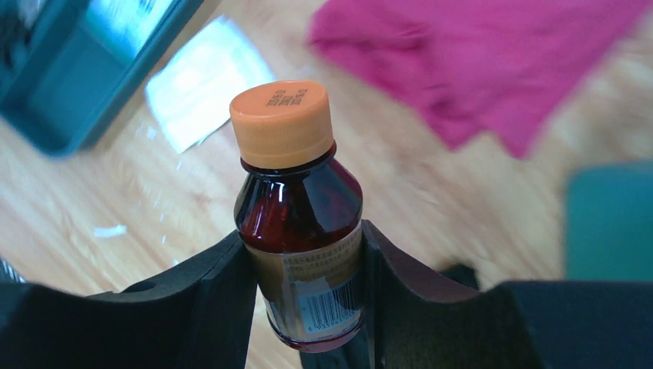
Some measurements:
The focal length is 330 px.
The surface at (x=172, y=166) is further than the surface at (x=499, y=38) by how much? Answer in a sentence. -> Taking the surface at (x=499, y=38) as the reference, the surface at (x=172, y=166) is farther away by 6.3 centimetres.
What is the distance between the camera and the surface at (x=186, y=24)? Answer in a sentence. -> The camera sees the surface at (x=186, y=24) at a depth of 28.3 centimetres.
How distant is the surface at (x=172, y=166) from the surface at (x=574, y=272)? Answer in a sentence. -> From the surface at (x=574, y=272) to the surface at (x=172, y=166) it is 36.2 centimetres.
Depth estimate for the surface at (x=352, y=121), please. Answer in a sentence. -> By my estimate, the surface at (x=352, y=121) is 28.4 centimetres from the camera.
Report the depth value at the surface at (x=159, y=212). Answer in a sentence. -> The distance between the lens and the surface at (x=159, y=212) is 31.3 centimetres.
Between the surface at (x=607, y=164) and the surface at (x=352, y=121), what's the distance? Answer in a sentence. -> From the surface at (x=607, y=164) to the surface at (x=352, y=121) it is 21.4 centimetres.
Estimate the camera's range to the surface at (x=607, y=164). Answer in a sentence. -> From where the picture was taken, the surface at (x=607, y=164) is about 27.0 centimetres away.
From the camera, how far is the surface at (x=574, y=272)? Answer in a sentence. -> The range from the camera to the surface at (x=574, y=272) is 27.5 centimetres.
